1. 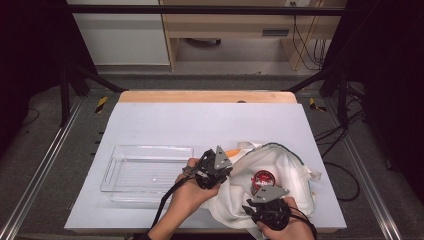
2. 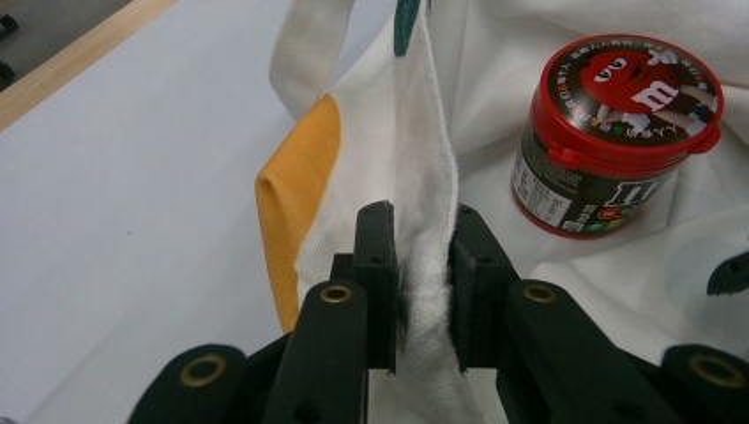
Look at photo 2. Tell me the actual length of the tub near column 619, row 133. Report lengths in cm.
Around 8.8 centimetres.
